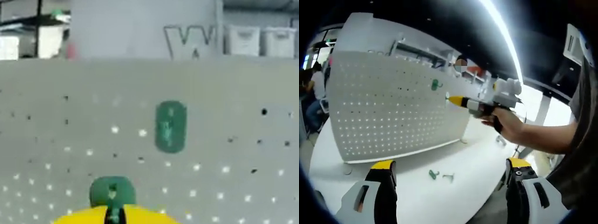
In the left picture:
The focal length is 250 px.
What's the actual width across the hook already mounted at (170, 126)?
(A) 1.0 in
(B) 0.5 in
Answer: A
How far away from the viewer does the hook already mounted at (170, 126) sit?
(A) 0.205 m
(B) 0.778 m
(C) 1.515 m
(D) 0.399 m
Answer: A
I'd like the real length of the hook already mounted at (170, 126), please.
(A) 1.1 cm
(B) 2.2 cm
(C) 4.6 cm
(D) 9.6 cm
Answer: C
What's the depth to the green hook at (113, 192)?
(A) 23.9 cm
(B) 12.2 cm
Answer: B
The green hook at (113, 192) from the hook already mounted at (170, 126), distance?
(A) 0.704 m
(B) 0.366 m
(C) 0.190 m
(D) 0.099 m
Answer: D
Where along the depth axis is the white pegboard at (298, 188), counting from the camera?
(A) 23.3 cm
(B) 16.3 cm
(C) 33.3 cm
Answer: B
